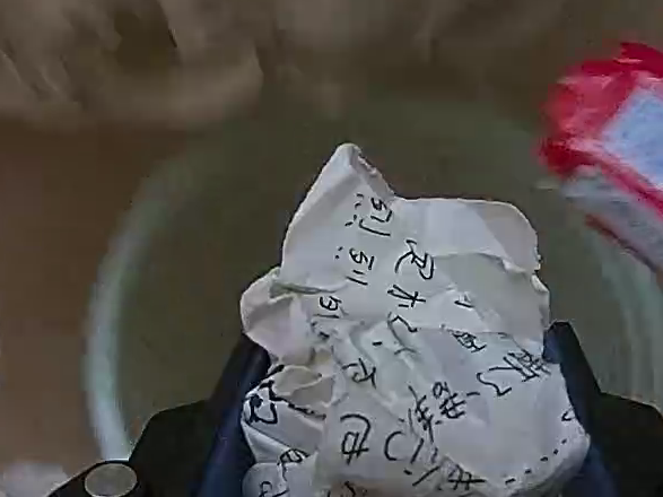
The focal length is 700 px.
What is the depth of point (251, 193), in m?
0.33
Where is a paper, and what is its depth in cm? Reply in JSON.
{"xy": [412, 417], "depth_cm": 8.8}
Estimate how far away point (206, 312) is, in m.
0.35
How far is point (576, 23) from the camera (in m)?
0.30
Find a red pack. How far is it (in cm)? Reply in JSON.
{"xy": [644, 147], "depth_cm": 12.2}
